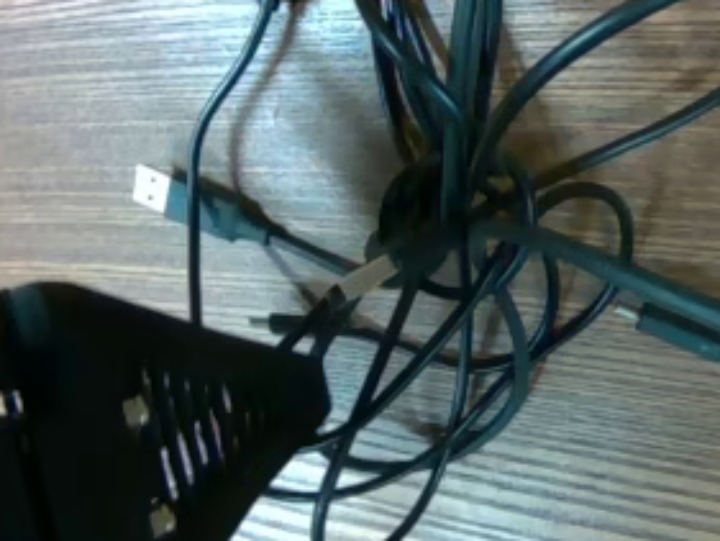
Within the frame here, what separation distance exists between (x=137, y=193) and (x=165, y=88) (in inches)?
1.49

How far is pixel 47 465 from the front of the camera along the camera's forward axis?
143 millimetres

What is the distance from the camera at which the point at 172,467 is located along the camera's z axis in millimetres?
173

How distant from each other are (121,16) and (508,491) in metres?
0.195

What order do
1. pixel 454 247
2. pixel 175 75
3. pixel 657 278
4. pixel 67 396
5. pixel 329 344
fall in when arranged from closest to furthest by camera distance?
pixel 67 396
pixel 657 278
pixel 454 247
pixel 329 344
pixel 175 75

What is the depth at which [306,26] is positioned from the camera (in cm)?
25.2

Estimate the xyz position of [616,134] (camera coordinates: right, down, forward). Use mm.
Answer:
(66, -35, 211)

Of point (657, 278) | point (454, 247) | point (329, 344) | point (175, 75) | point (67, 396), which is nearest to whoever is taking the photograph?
point (67, 396)

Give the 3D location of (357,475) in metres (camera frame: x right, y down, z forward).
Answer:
(0.000, 0.069, 0.278)

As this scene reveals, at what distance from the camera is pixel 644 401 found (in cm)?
22.1

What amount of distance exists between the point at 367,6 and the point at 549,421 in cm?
12.8

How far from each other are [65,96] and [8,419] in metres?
0.188

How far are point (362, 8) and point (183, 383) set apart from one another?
0.120 meters

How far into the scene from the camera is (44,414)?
0.146m

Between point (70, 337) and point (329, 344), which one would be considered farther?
point (329, 344)

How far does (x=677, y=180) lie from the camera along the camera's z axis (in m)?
0.205

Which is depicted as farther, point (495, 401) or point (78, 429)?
point (495, 401)

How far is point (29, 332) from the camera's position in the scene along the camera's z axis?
0.149 metres

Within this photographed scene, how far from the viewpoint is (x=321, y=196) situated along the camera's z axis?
0.261 metres

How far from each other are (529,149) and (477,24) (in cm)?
3.5

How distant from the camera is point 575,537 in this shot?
241 mm

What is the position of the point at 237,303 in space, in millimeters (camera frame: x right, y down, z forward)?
(-40, 12, 289)

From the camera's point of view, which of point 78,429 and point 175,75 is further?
point 175,75
